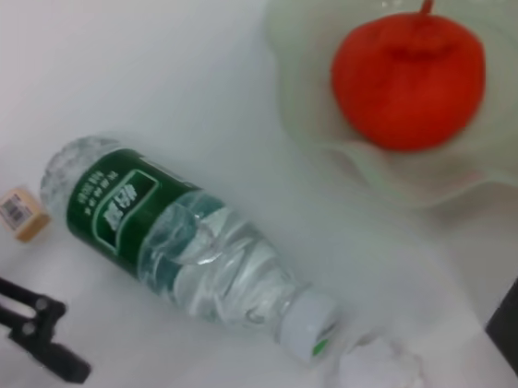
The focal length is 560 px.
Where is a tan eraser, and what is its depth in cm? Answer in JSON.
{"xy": [20, 213], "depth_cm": 35.3}
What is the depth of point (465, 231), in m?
0.31
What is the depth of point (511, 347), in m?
0.26
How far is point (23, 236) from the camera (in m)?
0.35
